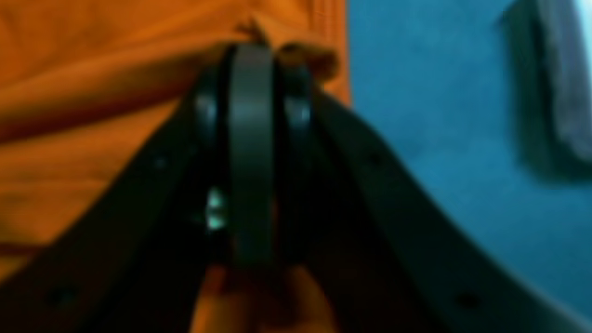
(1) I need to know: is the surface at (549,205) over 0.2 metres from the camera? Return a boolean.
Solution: False
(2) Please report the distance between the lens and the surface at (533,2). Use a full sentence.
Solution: From the lens, the surface at (533,2) is about 0.130 metres away.
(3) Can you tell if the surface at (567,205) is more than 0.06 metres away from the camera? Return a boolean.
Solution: True
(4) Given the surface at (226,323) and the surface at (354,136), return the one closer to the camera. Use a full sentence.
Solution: In the depth comparison of the surface at (226,323) and the surface at (354,136), the closer one is the surface at (354,136).
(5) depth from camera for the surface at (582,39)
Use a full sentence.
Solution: The distance between the lens and the surface at (582,39) is 0.115 metres.
